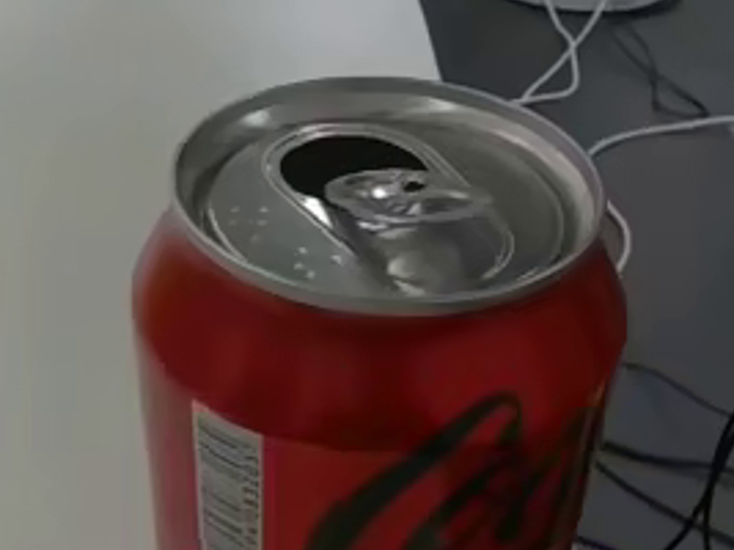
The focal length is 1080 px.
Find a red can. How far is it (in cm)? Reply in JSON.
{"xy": [380, 446], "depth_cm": 12.2}
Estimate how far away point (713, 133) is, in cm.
192.3
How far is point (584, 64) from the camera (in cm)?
214.8
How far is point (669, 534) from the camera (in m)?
1.214
